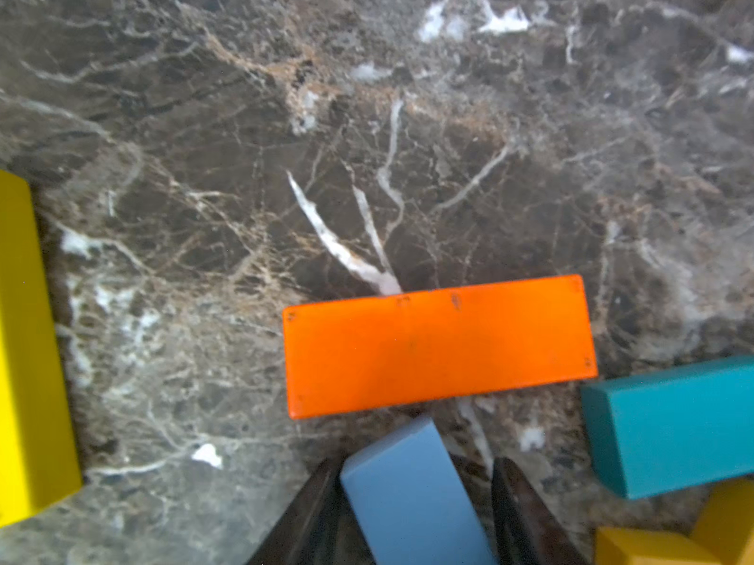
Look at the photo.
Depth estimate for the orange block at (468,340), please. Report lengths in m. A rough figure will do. Roughly 0.09 metres from the viewpoint.
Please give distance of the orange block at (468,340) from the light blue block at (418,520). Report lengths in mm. I'd say 44 millimetres.
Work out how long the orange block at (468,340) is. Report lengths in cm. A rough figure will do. Roughly 9 centimetres.
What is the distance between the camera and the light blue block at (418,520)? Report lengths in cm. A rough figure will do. Approximately 8 centimetres.
